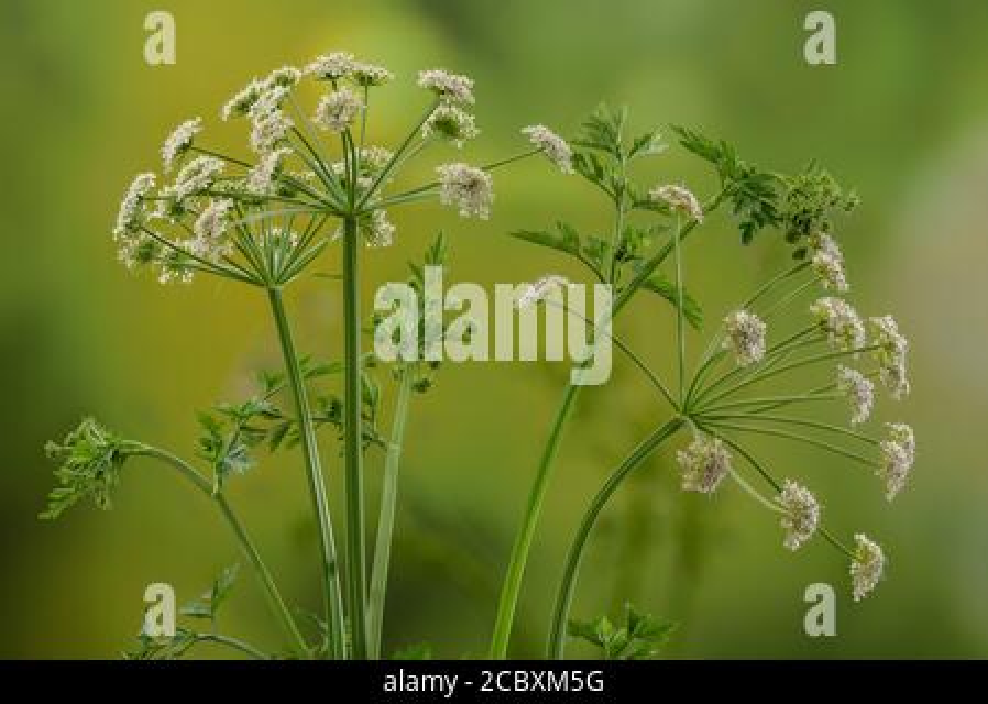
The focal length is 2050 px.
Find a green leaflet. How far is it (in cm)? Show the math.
Pixel: (626, 636)
Edges: (571, 632), (667, 636)
Size in pixels = √((667 - 571)² + (636 - 632)²) = 96 px
True size ≈ 3.2 cm
Distance from the camera = focal length · true size / size in pixels = 2050 · 3.2 / 96 = 68.3 cm
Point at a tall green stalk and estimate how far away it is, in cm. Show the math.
Pixel: (353, 445)
Edges: (348, 216), (357, 656)
Size in pixels = √((357 - 348)² + (656 - 216)²) = 440 px
True size ≈ 14.3 cm
Distance from the camera = focal length · true size / size in pixels = 2050 · 14.3 / 440 = 66.6 cm
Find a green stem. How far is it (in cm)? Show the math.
Pixel: (549, 460)
Edges: (491, 654), (716, 196)
Size in pixels = √((716 - 491)² + (654 - 196)²) = 510 px
True size ≈ 17.2 cm
Distance from the camera = focal length · true size / size in pixels = 2050 · 17.2 / 510 = 69.1 cm
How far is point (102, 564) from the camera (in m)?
0.807
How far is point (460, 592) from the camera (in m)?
0.818
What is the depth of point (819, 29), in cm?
80.8
